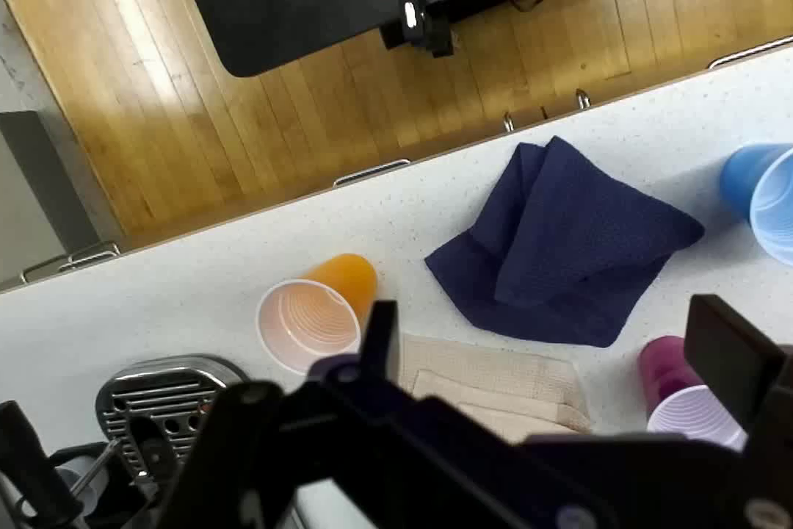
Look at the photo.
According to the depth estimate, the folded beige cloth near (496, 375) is 57 cm from the camera.
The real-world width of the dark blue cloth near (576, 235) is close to 17 cm.
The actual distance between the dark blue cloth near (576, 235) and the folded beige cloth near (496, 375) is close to 19 cm.
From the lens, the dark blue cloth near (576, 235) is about 46 cm away.
